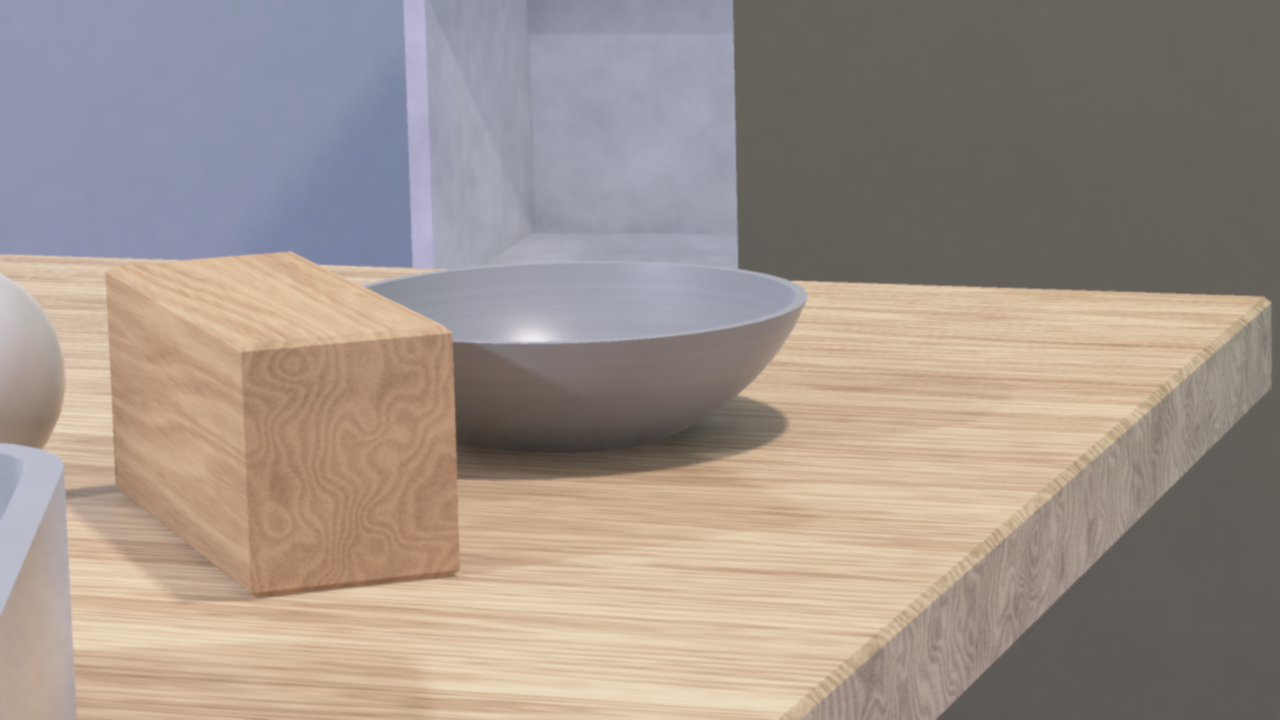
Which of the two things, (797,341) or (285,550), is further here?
(797,341)

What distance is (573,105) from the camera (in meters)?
2.832

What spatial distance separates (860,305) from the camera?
1198 mm

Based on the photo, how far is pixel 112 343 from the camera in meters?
0.953

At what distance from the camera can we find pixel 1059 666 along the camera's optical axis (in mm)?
2056

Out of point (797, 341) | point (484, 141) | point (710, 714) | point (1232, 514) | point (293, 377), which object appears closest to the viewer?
point (710, 714)

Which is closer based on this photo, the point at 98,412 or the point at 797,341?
the point at 98,412

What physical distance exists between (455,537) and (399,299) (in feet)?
0.639

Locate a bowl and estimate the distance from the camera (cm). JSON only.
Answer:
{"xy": [602, 373], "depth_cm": 96.5}

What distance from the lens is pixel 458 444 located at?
1010 mm

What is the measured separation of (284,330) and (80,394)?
9.49 inches

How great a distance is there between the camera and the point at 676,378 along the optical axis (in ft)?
3.195

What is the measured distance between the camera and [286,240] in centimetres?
361.6

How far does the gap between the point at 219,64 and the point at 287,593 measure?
8.958 ft

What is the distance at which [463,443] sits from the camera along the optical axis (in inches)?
39.82

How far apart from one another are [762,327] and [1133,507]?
116 mm

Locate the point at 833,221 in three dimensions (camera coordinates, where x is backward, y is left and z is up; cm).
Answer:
(-205.4, -9.9, 7.1)

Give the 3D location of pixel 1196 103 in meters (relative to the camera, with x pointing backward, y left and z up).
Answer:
(-1.980, -0.275, 0.127)
